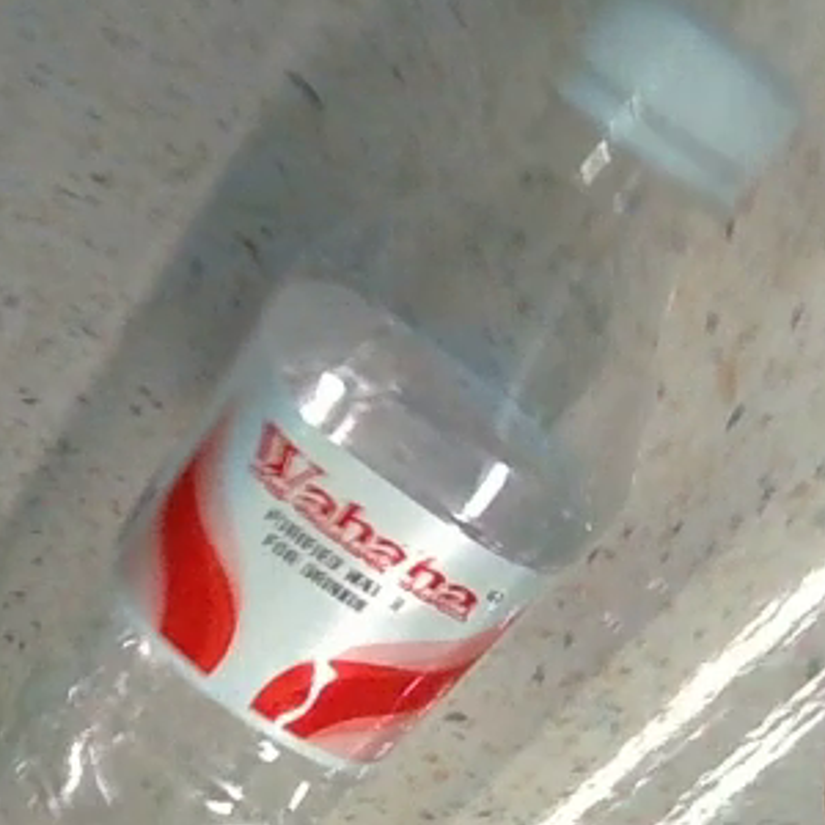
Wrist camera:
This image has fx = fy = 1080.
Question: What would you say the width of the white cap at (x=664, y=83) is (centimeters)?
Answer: 1.8

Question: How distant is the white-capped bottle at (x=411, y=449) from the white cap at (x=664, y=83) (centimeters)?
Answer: 5.9

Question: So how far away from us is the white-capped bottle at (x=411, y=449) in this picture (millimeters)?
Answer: 150

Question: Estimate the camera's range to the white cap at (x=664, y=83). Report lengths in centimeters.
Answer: 13.9

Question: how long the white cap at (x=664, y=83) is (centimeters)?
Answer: 3.0

